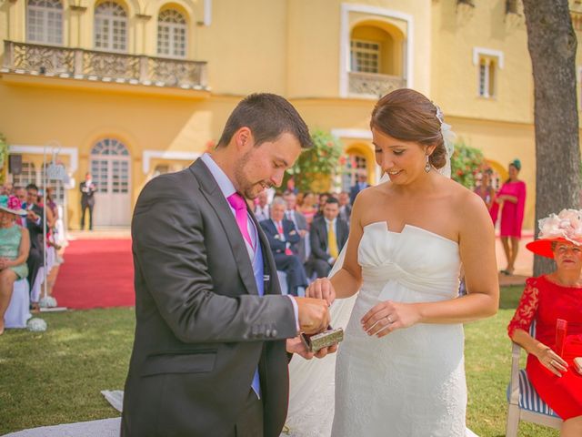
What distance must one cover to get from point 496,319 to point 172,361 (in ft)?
22.8

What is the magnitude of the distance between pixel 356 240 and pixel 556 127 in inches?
242

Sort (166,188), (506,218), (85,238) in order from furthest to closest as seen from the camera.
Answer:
(85,238) > (506,218) > (166,188)

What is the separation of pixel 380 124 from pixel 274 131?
0.66 meters

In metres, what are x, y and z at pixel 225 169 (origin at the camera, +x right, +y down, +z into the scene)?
(-0.24, -0.18, 2.08)

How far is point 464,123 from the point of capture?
23.4 metres

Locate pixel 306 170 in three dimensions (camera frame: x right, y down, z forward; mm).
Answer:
(531, -1593, 19109)

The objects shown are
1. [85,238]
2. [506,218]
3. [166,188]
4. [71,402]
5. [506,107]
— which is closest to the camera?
[166,188]

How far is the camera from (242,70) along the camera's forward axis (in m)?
20.5

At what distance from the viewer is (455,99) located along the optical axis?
23.3 meters

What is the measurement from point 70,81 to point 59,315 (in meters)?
12.5

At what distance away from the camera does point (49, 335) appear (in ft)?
22.5

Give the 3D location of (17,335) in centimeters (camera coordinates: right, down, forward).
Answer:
(-328, 140, 688)

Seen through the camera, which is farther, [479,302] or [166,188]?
[479,302]

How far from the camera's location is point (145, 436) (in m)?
1.90

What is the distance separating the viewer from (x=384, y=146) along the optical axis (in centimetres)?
255

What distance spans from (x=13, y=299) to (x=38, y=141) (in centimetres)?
1279

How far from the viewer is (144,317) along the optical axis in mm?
1944

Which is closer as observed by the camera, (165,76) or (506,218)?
(506,218)

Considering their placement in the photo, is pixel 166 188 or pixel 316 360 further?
pixel 316 360

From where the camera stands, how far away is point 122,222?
800 inches

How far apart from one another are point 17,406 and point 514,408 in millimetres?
3752

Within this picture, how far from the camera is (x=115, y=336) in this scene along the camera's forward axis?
6.87 meters
